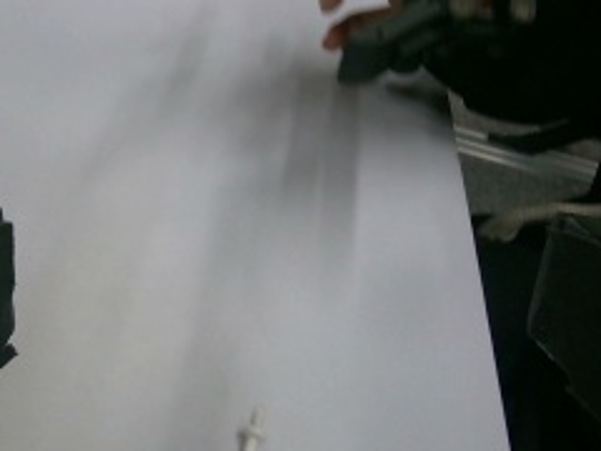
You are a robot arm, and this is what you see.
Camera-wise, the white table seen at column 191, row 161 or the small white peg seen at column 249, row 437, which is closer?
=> That's the small white peg.
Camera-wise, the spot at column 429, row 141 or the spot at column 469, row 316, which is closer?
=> That's the spot at column 469, row 316.
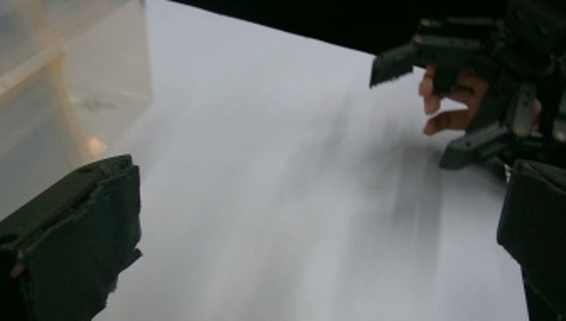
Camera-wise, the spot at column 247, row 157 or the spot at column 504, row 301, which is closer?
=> That's the spot at column 504, row 301.
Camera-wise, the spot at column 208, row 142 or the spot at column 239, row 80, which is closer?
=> That's the spot at column 208, row 142.
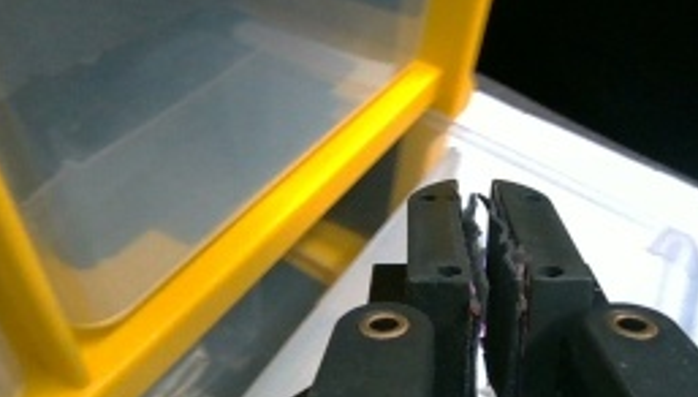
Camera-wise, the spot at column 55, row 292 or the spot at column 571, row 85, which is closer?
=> That's the spot at column 55, row 292.
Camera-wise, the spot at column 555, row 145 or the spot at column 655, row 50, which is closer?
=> That's the spot at column 555, row 145.
